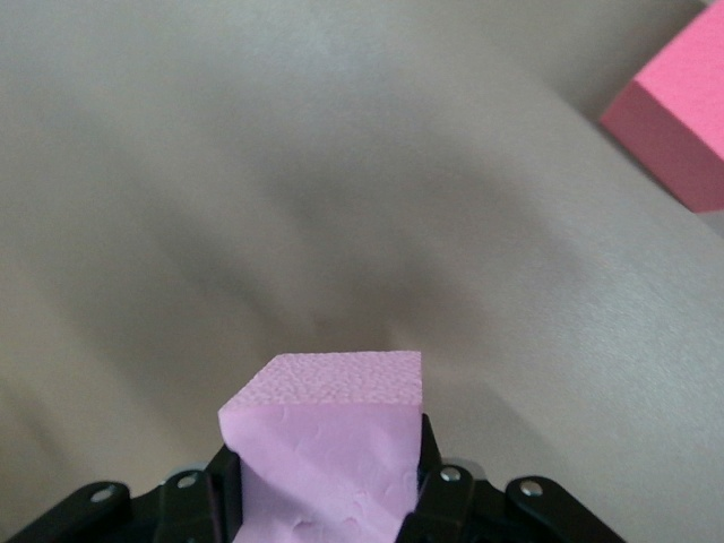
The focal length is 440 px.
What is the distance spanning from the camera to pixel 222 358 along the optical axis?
0.887 feet

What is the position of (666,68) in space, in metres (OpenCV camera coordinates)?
(0.099, -0.067, 0.142)

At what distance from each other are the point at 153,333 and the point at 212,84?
6.33 inches

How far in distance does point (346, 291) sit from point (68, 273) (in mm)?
205

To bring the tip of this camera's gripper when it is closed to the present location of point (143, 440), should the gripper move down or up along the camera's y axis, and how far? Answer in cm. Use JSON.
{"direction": "down", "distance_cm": 5.4}

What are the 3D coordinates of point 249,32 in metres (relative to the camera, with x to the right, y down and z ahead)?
(-0.066, -0.138, 0.249)

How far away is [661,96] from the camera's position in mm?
143

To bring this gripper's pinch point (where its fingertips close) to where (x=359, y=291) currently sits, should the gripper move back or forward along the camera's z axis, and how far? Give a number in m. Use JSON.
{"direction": "forward", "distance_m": 0.077}

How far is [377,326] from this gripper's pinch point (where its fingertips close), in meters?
0.084

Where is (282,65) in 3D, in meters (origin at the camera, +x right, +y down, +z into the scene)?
(-0.046, -0.117, 0.245)

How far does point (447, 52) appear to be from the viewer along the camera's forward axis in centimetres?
21.8

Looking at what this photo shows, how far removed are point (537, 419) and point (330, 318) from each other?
120 millimetres

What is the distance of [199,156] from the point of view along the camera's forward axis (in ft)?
0.868

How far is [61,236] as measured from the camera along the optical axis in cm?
30.1

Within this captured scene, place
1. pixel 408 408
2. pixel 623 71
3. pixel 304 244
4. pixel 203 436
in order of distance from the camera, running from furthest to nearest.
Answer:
pixel 203 436
pixel 304 244
pixel 623 71
pixel 408 408

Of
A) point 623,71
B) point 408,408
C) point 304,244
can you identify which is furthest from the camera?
point 304,244

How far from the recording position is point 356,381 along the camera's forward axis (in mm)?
141

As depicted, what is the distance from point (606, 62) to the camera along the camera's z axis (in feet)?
0.649

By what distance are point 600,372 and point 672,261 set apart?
0.060 m

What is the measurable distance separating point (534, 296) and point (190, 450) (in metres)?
0.233

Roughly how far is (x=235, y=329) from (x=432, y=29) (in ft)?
0.653

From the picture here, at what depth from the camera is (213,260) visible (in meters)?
0.267

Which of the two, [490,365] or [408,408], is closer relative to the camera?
[408,408]

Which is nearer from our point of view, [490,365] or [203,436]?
[490,365]

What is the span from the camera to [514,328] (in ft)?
0.716

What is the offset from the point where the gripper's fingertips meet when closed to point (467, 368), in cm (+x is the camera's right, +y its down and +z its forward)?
(6.4, -1.1, 6.3)

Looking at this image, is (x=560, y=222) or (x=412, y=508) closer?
(x=412, y=508)
